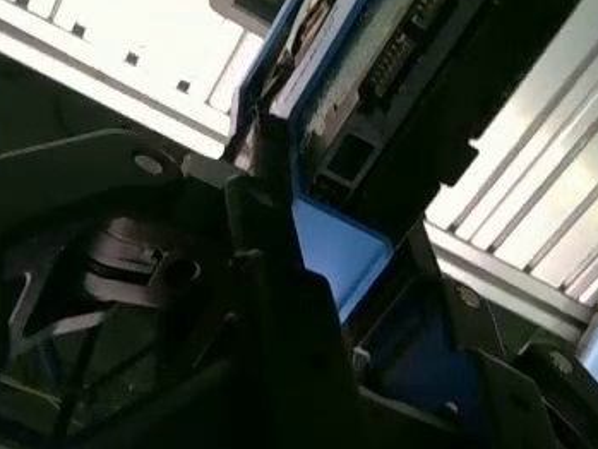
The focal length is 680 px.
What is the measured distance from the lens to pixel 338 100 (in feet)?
0.424

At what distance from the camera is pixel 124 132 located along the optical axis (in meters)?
0.112

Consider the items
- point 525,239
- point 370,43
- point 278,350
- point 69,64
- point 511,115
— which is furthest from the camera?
point 525,239

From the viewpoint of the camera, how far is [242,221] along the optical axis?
105 millimetres

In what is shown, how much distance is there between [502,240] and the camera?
0.559 m

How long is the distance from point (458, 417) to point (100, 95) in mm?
434

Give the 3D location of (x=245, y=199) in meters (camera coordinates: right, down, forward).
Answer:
(-0.009, -0.004, 0.111)

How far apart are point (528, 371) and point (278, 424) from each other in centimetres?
6.3

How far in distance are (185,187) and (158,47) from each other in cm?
38.4

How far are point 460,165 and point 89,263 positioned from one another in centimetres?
6.4

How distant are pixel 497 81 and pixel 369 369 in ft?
0.189

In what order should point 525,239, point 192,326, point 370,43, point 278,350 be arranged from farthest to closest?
point 525,239 → point 370,43 → point 192,326 → point 278,350

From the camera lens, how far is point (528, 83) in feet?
1.616

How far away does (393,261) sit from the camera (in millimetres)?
141

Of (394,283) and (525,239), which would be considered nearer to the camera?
(394,283)

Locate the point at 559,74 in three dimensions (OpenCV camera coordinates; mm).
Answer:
(186, -107, 490)

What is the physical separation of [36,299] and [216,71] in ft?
1.322

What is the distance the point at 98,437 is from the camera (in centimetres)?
6.7

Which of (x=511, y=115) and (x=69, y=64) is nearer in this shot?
(x=69, y=64)

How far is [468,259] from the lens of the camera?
566mm

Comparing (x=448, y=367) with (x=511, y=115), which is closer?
(x=448, y=367)

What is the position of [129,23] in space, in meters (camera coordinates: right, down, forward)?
(-0.115, -0.137, 0.461)

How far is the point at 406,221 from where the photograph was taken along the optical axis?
0.123 m
